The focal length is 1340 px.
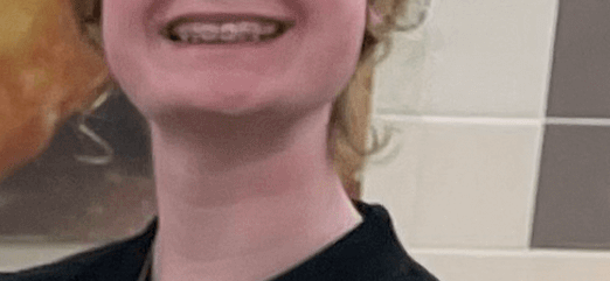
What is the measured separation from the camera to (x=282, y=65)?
621 mm

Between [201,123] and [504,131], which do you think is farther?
[504,131]

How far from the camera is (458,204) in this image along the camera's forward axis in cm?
141

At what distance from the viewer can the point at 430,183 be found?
4.58 ft

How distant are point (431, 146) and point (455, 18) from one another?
13cm

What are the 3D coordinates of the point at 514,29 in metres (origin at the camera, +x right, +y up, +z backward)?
(0.21, 0.11, -1.38)

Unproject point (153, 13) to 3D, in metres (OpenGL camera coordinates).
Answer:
(-0.07, 0.06, -0.63)

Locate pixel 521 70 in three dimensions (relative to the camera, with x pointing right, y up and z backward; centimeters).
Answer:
(22, 7, -139)

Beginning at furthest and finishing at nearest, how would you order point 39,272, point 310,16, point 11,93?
point 11,93 > point 39,272 > point 310,16

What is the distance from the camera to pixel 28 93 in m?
1.26

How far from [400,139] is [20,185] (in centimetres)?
38

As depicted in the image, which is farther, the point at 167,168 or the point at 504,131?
the point at 504,131

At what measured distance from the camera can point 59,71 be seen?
1265mm

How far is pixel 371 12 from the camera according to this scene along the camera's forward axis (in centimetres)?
68

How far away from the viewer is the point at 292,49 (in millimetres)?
623

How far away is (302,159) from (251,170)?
26 millimetres

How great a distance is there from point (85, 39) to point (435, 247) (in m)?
0.72

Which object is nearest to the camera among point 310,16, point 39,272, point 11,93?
point 310,16

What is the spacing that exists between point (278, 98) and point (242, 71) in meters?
0.02

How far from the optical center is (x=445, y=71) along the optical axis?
137 centimetres

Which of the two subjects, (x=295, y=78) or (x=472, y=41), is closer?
(x=295, y=78)

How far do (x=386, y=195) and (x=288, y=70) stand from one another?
30.5 inches

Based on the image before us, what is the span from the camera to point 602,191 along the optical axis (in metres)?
1.43
